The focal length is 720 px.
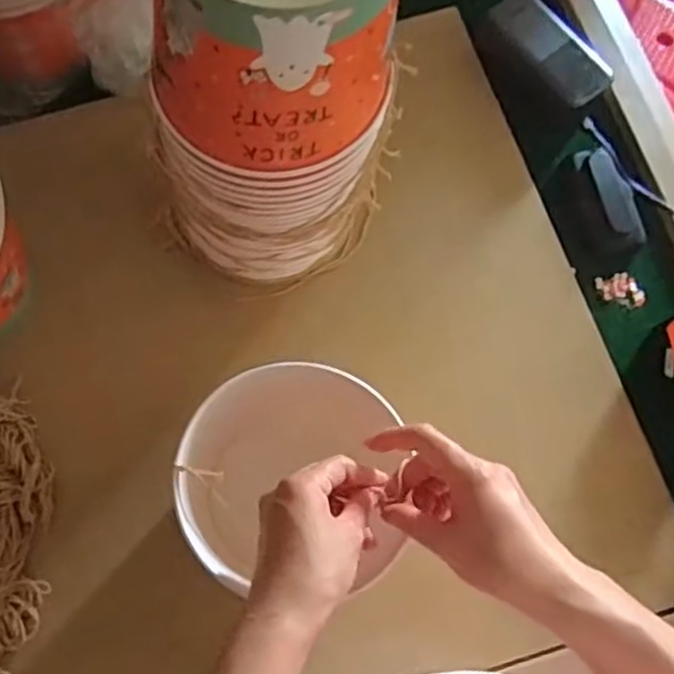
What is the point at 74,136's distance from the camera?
23.28 inches

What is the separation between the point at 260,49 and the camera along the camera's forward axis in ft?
1.24

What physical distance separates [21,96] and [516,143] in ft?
1.58

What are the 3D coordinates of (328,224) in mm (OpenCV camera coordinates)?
(-10, -91, 596)

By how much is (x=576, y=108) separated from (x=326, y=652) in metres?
0.54

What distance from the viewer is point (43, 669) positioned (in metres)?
0.54

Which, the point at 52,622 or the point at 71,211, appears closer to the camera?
the point at 52,622

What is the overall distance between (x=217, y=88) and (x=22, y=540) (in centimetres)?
38.6

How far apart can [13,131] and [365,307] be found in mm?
339

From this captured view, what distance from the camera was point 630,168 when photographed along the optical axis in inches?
29.53

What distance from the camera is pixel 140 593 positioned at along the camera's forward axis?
1.869 ft

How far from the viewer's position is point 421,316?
2.204 ft

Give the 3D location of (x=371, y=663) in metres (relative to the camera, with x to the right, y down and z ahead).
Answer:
(0.026, 0.267, 0.581)

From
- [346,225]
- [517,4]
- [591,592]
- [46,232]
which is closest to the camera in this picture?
[591,592]

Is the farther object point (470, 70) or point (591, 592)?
point (470, 70)

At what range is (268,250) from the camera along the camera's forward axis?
1.908 ft

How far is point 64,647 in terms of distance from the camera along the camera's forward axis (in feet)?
1.78

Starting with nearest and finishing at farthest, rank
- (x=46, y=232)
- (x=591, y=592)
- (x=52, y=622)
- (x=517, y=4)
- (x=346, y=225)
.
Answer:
1. (x=591, y=592)
2. (x=52, y=622)
3. (x=46, y=232)
4. (x=346, y=225)
5. (x=517, y=4)

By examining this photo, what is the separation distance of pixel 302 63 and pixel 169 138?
13.7cm

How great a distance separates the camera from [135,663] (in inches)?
21.94

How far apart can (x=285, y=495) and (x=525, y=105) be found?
50.6cm

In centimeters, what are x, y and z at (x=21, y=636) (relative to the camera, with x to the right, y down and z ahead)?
(-25.6, 24.3, 54.2)

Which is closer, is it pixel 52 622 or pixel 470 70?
pixel 52 622
